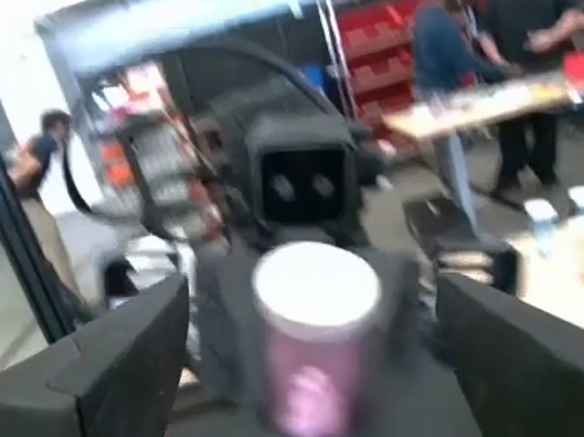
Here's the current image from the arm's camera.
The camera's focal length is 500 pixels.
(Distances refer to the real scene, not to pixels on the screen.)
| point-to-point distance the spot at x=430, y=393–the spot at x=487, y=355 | 62.0 cm |
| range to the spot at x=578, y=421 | 6.7 cm |
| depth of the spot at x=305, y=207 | 22.7 cm |
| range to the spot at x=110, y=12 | 471.5 cm |
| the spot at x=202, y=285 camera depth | 20.6 cm |
